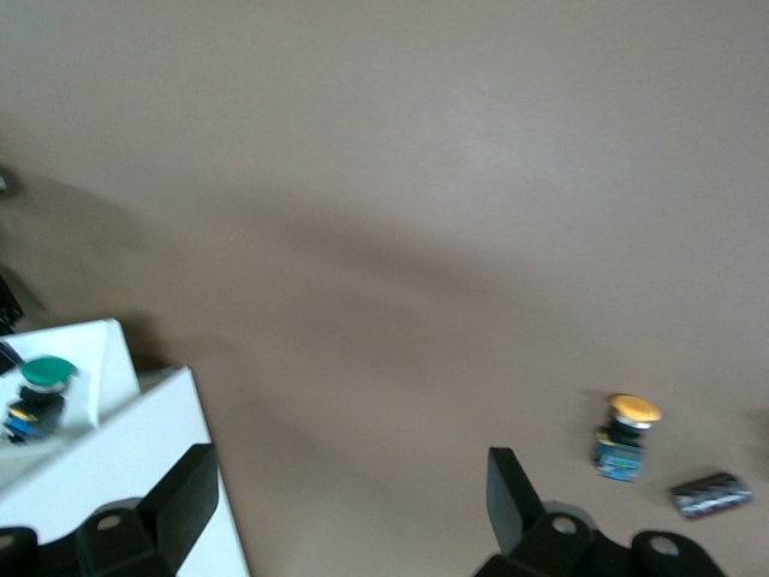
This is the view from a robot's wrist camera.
If a scanner moves across this frame right to left, which of the yellow cap seen at 637,409 or the green button seen at 46,372 gets scanned earlier?
Answer:
the yellow cap
In the camera image, which side of the green button seen at 46,372, right or left, is the one nearer the gripper?
Answer:
right
Which thirds line would the yellow cap seen at 637,409 have to cross the centre of the frame to reach: right or left?
Answer:
left
